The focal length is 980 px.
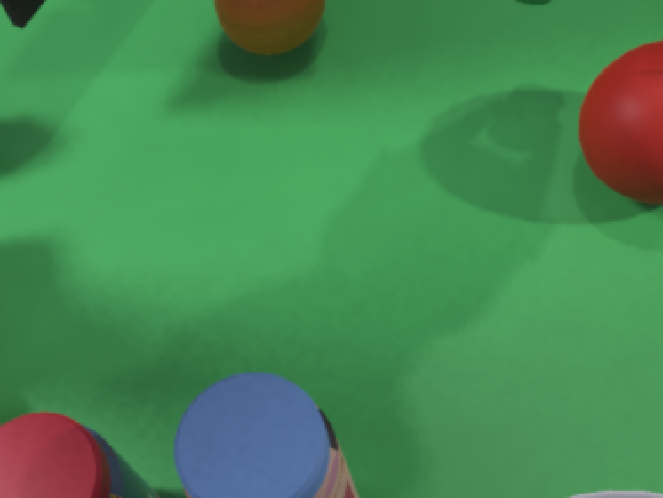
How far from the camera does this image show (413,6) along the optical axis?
0.635m

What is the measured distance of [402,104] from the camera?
596mm

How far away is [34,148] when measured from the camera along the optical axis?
62.2cm

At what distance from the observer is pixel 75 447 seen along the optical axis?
392mm
